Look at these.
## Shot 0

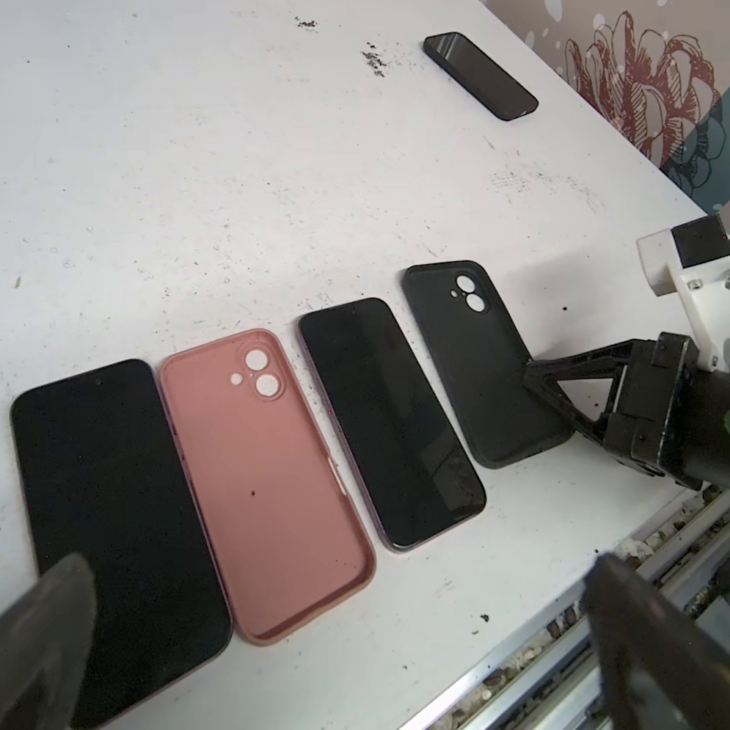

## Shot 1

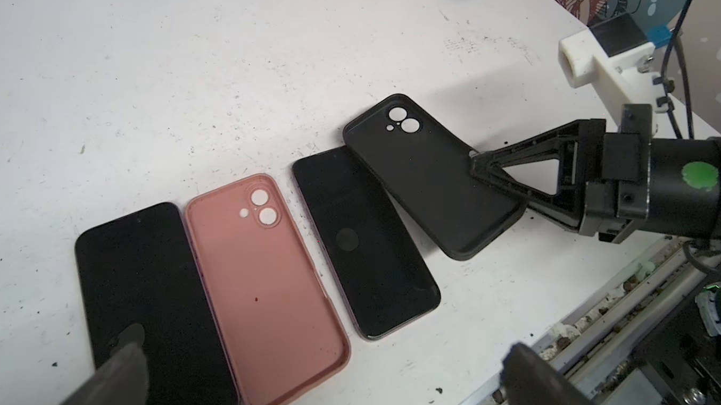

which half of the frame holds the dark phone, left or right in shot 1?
Left.
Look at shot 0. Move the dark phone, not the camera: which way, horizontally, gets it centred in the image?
Right.
